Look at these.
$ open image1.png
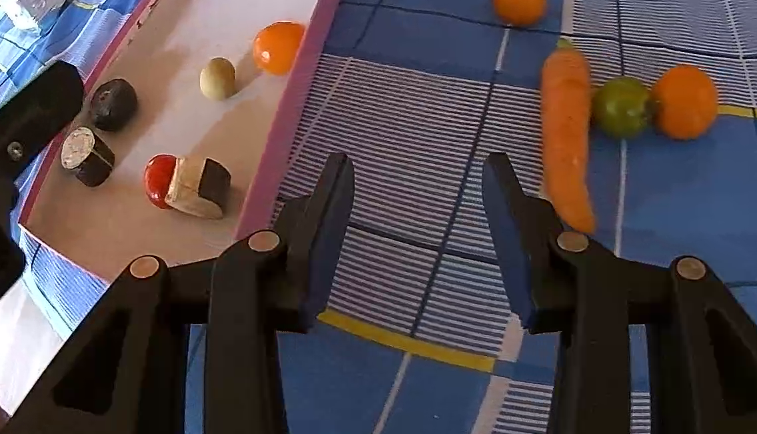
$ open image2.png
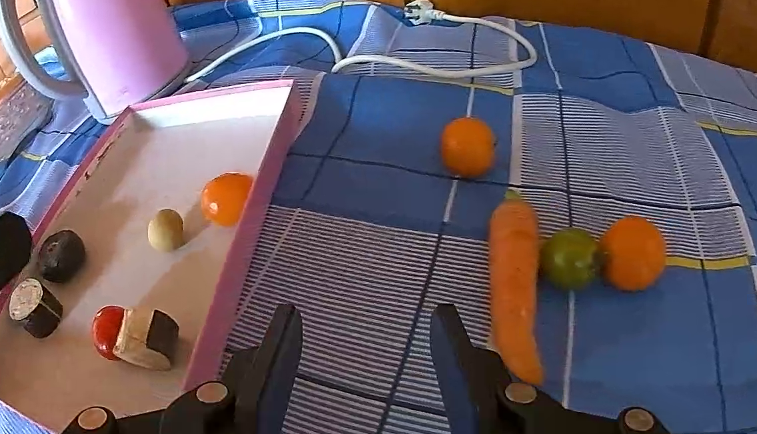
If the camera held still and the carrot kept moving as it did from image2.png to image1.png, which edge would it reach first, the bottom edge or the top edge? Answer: the top edge
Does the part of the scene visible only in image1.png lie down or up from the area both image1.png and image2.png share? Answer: down
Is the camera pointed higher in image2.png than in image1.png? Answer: yes
